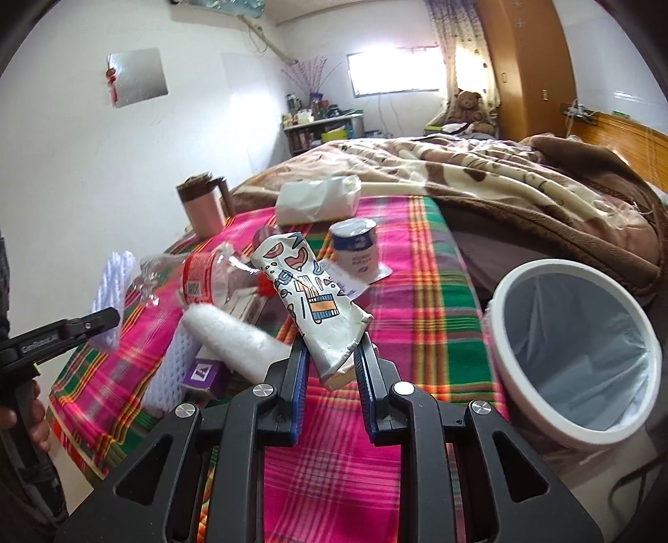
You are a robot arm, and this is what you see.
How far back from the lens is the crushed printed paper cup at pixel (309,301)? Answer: Somewhere near 11.9 cm.
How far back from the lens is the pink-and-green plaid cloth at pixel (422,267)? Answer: Somewhere near 28.3 cm.
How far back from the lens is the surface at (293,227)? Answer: Somewhere near 44.6 cm.
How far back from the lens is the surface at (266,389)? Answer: Somewhere near 7.7 cm.
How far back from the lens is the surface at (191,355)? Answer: Somewhere near 21.0 cm.
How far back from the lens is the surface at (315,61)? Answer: Somewhere near 202.0 cm.
